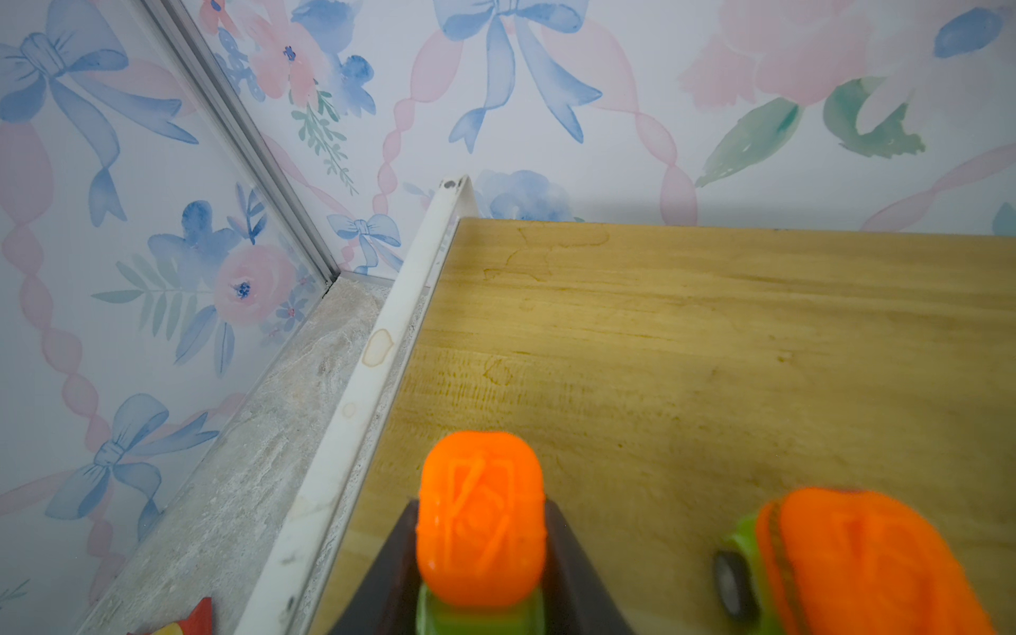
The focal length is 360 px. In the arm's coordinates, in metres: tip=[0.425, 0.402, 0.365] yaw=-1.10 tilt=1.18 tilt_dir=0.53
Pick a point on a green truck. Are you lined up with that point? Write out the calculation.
Green truck: at (481, 554)
Where the gripper would land, going straight down: (477, 519)
Gap right in the picture ≈ 0.005 m
Gap up in the picture ≈ -0.012 m
Picture right, in the arm's axes = (cos(yaw), sin(yaw)) = (cos(-1.10), sin(-1.10)) = (0.454, -0.891)
Picture up, in the arm's axes = (-sin(yaw), cos(yaw)) = (0.891, 0.454)
Move = gap right × picture right + gap up × picture up = 0.005 × (0.454, -0.891) + (-0.012) × (0.891, 0.454) = (-0.008, -0.010) m
New position = tip + move = (0.425, 0.402) + (-0.008, -0.010) = (0.417, 0.392) m
Distance to move = √((-0.008)² + (-0.010)²) = 0.013 m
Lined up (within 0.02 m)? 0.013 < 0.02, so yes
